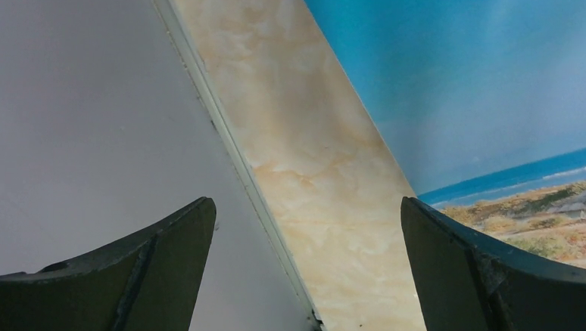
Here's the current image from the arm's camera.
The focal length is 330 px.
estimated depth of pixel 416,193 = 158 mm
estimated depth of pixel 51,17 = 166 mm
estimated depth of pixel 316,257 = 225 mm
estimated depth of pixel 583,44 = 98 mm
